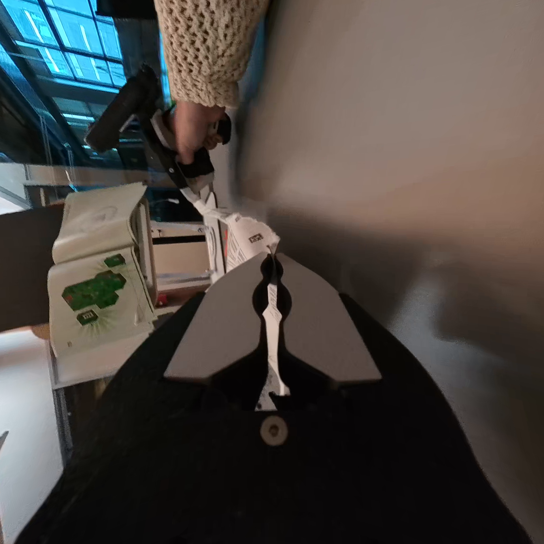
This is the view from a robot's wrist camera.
please estimate depth for the white paper bag at pixel x=250, y=238
Use m. Just the number. 0.16
Would you say point x=84, y=177 or point x=25, y=89 is farther from the camera? point x=25, y=89
What's the spatial distance between point x=84, y=177 and the white paper bag at pixel x=250, y=238 (m)? Just the number. 4.19
Can you tell me which is farther away, point x=54, y=427 or point x=407, y=192? point x=54, y=427
depth of point x=63, y=29
Use m. Just the number. 3.55
